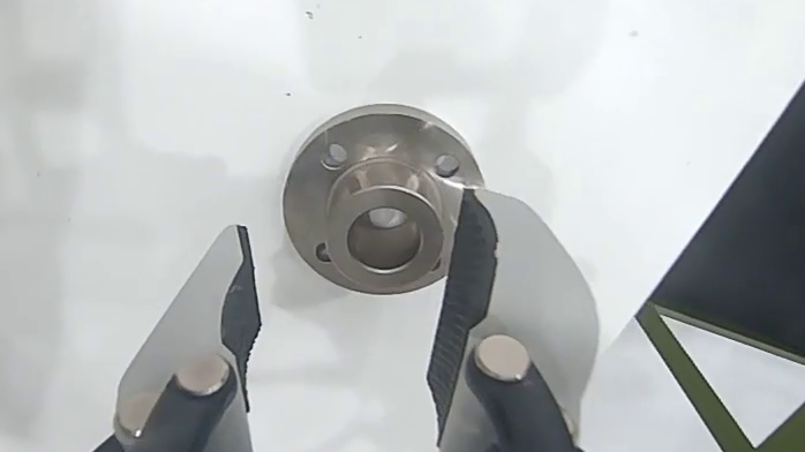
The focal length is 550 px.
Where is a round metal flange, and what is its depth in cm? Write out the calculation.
Pixel: (370, 203)
Opposite edges: (341, 285), (413, 109)
Apparent span = √((413 − 341)² + (285 − 109)²) = 190 px
Physical span ≈ 4.8 cm
Distance = focal length × physical span / apparent span = 550 × 4.8 / 190 = 13.9 cm
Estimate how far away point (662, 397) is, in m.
1.049
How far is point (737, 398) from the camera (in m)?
1.039
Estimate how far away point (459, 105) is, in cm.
14.1
